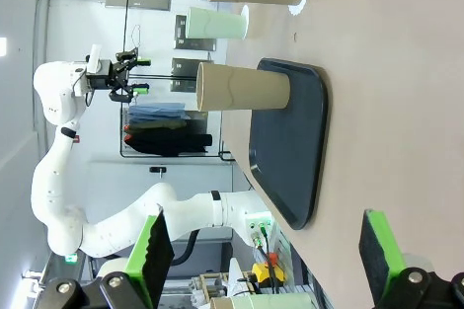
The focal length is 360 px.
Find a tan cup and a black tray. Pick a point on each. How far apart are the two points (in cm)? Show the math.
Tan cup: pixel (226, 87), depth ≈ 58.8 cm
Black tray: pixel (287, 136), depth ≈ 63.1 cm
Gap in the image plane ≈ 13.4 cm
Depth gap = 63.1 − 58.8 = 4.3 cm
Total distance = √(gap in the image plane² + depth gap²) = √(13.4² + 4.3²) = 14.1 cm
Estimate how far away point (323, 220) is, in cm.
49.7
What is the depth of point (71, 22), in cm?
370.5
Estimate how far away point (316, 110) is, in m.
0.523
